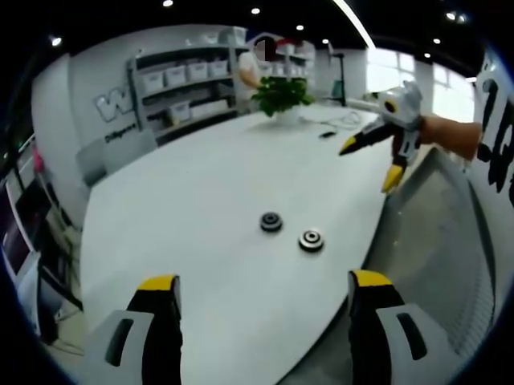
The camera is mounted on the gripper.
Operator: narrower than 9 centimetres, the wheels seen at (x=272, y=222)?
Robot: yep
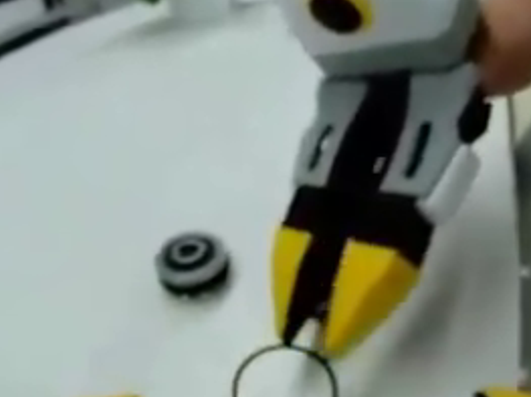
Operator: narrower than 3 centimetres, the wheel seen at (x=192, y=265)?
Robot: nope
